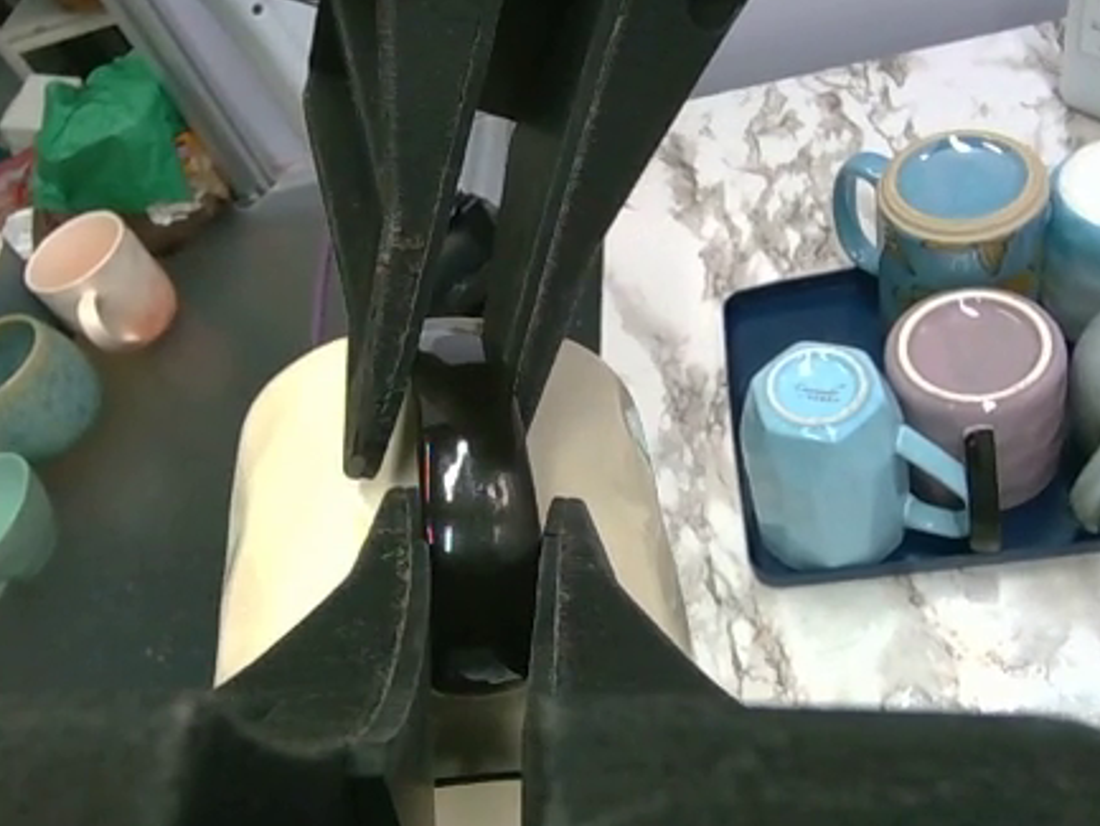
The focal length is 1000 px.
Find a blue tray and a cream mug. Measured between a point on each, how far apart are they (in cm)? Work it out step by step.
Blue tray: pixel (816, 306), depth ~ 63.9 cm
Cream mug: pixel (92, 268), depth ~ 78.2 cm
Gap across the image ~ 53.2 cm
Depth gap = 78.2 - 63.9 = 14.3 cm
Straight-line distance = sqrt(gap across the image**2 + depth gap**2) = sqrt(53.2**2 + 14.3**2) = 55.1 cm
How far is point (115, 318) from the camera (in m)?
0.790
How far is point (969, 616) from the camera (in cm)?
49.3
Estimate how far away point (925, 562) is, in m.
0.506
